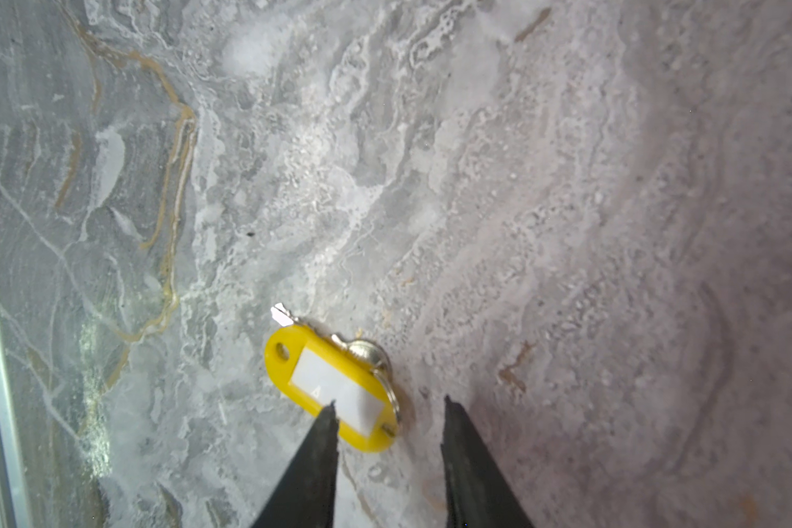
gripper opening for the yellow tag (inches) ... 0.9
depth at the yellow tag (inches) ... 4.3
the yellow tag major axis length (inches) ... 1.8
